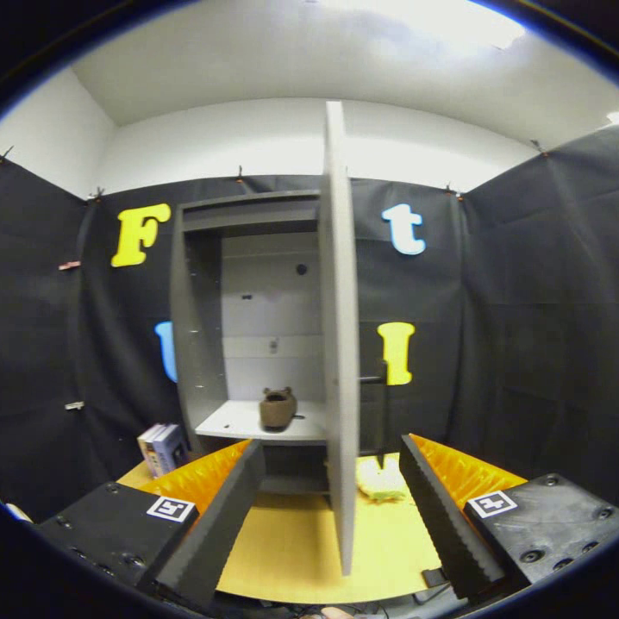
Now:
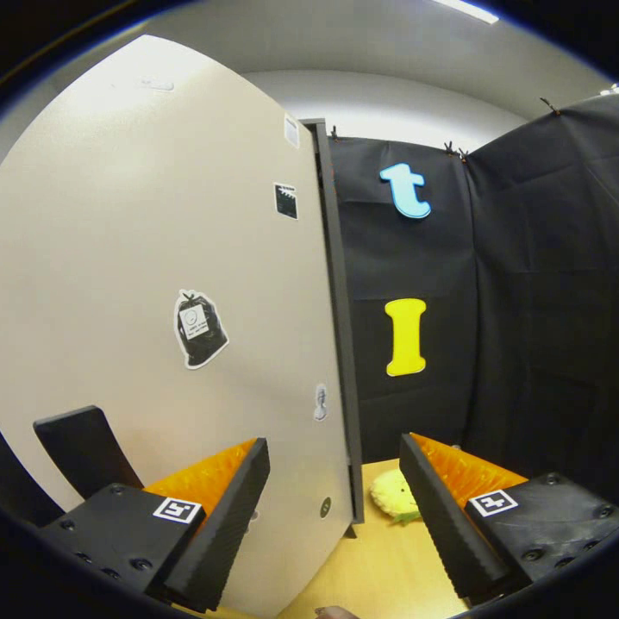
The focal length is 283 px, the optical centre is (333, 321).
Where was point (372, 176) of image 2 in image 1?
[375, 216]
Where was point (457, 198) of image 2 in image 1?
[450, 235]
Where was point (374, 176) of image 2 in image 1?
[377, 216]
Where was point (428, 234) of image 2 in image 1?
[420, 267]
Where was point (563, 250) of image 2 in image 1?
[533, 284]
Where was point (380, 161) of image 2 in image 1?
[384, 202]
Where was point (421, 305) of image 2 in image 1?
[410, 328]
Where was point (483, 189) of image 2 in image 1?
[473, 226]
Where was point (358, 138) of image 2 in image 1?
[366, 179]
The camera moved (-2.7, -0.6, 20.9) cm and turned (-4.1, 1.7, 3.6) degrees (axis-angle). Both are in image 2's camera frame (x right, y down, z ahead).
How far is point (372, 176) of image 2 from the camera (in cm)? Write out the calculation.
Same point in image 1: (375, 216)
Lens distortion: too large to triangulate
Depth by eye ~ 94.1 cm
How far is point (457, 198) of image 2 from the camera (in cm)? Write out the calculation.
Same point in image 1: (450, 235)
Lens distortion: too large to triangulate
Depth by eye ~ 103.2 cm
